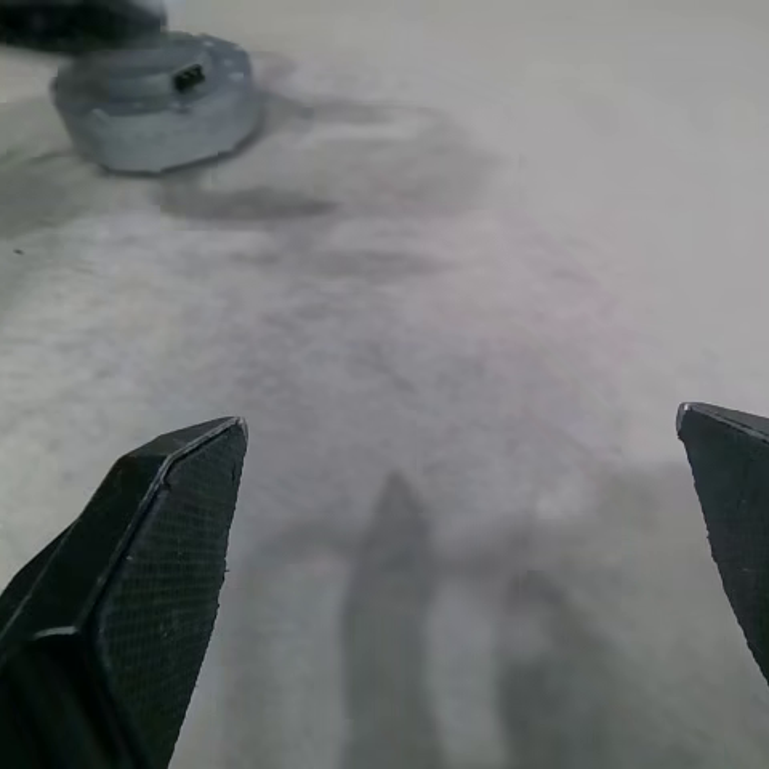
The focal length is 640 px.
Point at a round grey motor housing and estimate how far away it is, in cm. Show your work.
Location: (151, 104)
Edge pixels: (66, 129), (252, 76)
Size in pixels = √((252 - 66)² + (129 - 76)²) = 193 px
Physical size ≈ 8.5 cm
Distance = focal length · physical size / size in pixels = 640 · 8.5 / 193 = 28.2 cm
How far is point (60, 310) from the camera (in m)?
0.223
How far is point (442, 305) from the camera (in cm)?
21.6
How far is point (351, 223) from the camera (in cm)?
25.4
